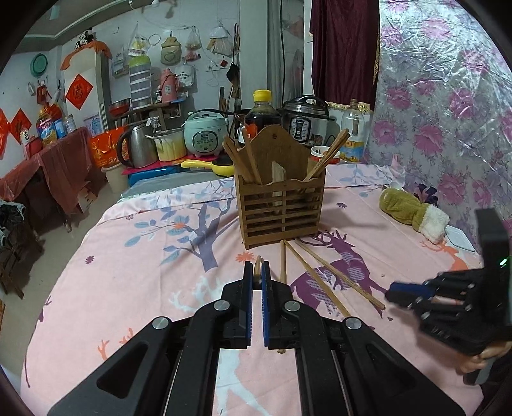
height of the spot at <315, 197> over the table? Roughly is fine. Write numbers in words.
Eight centimetres.
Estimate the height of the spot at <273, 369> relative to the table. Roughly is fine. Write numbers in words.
Zero centimetres.
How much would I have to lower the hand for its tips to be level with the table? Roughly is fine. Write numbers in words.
Thirteen centimetres.
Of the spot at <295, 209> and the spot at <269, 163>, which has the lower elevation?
The spot at <295, 209>.
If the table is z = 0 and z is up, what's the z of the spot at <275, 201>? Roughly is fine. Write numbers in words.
Eight centimetres.
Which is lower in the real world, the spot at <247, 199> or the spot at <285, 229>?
The spot at <285, 229>.
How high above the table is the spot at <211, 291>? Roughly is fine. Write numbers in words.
Zero centimetres.
